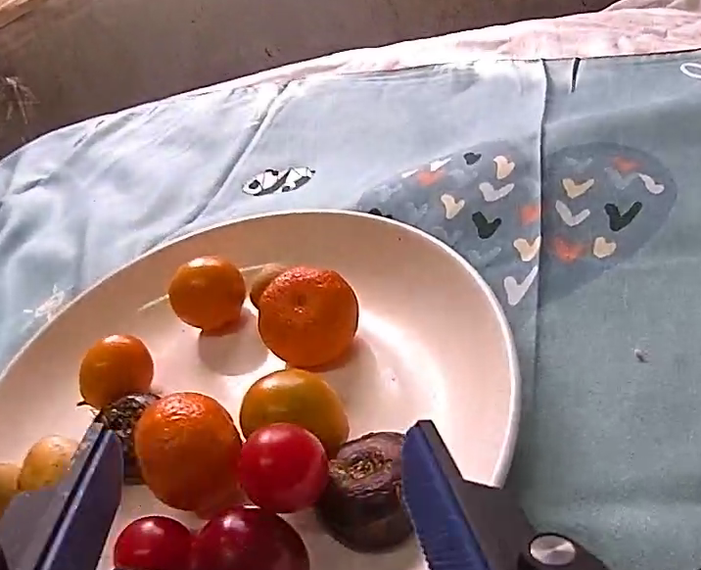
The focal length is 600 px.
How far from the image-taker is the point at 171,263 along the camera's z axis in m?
0.33

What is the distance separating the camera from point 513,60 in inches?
17.43

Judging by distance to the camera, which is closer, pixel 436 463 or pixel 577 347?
pixel 436 463

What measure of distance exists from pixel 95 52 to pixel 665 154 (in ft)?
3.47

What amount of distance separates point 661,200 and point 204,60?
3.101ft

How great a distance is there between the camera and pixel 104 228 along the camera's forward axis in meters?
0.41

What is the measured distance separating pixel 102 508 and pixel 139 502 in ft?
0.49

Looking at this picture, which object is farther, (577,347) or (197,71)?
(197,71)

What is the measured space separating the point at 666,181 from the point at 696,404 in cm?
12.8

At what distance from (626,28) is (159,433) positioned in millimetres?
477

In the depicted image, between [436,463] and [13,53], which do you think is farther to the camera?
[13,53]

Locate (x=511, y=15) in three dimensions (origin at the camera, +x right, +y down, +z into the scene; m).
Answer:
(0.285, -0.452, 0.925)

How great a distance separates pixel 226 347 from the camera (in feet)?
0.96

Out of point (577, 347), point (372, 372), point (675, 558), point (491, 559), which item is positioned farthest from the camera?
point (372, 372)

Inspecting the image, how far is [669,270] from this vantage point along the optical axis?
236mm

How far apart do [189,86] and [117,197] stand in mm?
678

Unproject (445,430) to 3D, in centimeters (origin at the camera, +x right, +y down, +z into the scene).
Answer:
(3.6, 5.4, 21.9)

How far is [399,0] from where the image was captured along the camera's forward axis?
0.93 m

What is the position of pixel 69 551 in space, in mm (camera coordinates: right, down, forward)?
(-43, 42, 80)

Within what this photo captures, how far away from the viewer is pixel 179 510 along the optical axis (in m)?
0.23

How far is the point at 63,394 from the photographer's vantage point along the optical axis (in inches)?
11.39

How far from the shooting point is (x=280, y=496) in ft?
0.60

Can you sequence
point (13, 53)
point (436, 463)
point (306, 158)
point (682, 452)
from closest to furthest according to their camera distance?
1. point (436, 463)
2. point (682, 452)
3. point (306, 158)
4. point (13, 53)
